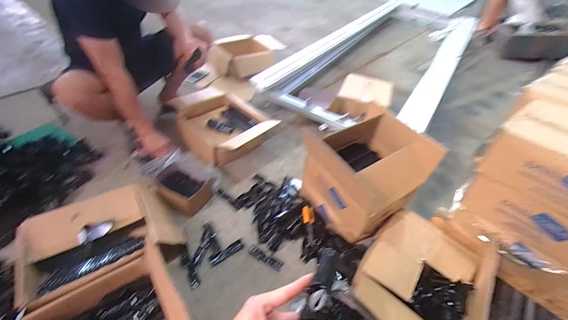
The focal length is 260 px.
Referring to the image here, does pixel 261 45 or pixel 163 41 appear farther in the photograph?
pixel 261 45

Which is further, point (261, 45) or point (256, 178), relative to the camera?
point (261, 45)

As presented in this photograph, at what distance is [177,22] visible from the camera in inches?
48.01

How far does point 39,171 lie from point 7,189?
0.098m

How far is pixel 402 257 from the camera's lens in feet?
2.631

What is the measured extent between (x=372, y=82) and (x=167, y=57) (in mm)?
1163

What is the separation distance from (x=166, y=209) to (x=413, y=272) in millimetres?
846

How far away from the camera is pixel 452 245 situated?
2.832 feet

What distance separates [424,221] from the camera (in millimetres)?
899

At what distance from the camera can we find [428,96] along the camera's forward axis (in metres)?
1.373

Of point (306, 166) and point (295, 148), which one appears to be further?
point (295, 148)

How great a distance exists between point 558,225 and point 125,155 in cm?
144.4

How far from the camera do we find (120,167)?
1102 millimetres

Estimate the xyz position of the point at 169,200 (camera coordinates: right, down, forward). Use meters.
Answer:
(-0.427, 0.152, 0.976)

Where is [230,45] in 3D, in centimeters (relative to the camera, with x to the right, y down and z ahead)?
(-38.0, -81.0, 184.3)

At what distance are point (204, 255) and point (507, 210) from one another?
0.899 m

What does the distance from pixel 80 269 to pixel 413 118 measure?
135.5 centimetres

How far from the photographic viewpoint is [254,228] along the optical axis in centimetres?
95.2

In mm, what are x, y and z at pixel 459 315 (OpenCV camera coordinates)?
(480, 426, 714)

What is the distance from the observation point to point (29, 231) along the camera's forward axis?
749 mm

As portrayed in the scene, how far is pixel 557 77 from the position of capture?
90.9cm

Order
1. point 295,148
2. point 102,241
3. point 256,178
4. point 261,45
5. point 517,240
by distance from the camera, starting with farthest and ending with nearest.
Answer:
point 261,45, point 295,148, point 256,178, point 102,241, point 517,240

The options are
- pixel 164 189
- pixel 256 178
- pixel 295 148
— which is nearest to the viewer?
pixel 164 189
